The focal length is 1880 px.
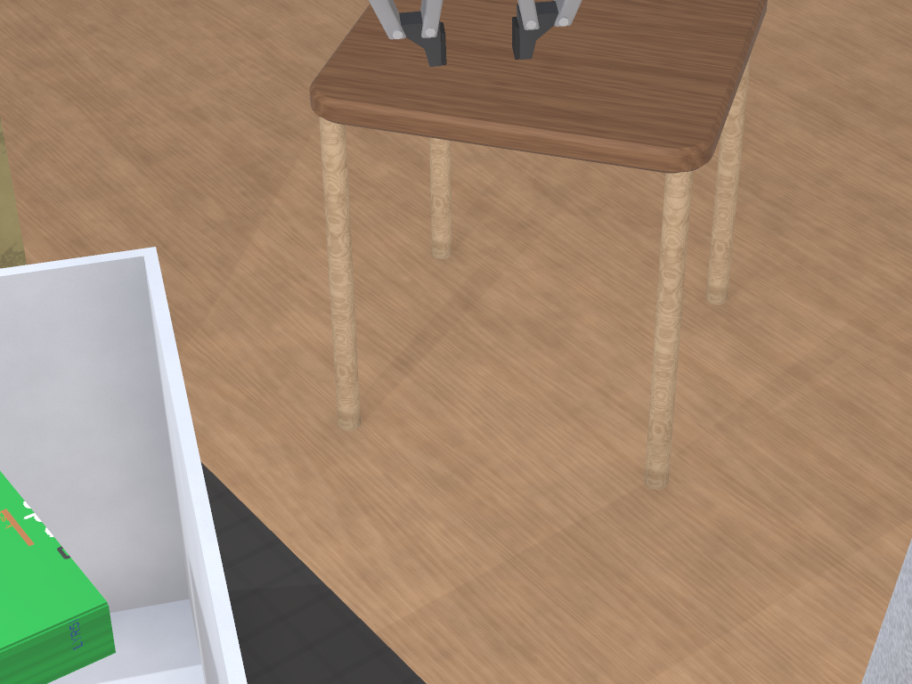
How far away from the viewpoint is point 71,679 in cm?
93.6

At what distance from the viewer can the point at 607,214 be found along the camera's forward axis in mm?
2645

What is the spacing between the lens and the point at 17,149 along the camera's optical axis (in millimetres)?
2800

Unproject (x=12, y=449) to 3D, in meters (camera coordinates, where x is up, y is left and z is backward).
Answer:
(-0.051, 0.211, -0.895)

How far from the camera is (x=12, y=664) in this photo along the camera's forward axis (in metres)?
0.708

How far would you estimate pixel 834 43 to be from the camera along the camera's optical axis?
9.971 ft

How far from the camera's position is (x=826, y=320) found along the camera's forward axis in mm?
2442

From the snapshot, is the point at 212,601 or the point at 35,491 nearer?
the point at 212,601

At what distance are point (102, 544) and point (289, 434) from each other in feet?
4.345

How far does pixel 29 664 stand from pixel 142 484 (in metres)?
0.219

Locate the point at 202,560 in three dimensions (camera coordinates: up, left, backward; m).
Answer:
(-0.082, 0.095, -0.708)

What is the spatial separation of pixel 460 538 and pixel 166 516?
1194mm

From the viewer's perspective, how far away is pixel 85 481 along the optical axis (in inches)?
36.09

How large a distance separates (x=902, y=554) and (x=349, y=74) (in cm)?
81.0

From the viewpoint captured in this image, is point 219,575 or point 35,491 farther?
point 35,491

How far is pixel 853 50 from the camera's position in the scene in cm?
302.0

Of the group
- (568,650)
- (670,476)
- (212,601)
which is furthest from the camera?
(670,476)

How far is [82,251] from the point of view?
2.583 meters

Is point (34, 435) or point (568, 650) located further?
point (568, 650)

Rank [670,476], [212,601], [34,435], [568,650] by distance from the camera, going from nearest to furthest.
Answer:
[212,601]
[34,435]
[568,650]
[670,476]

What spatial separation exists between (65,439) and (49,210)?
182.4cm

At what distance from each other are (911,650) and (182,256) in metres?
2.360

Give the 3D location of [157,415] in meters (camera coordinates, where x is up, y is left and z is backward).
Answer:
(-0.035, 0.144, -0.904)
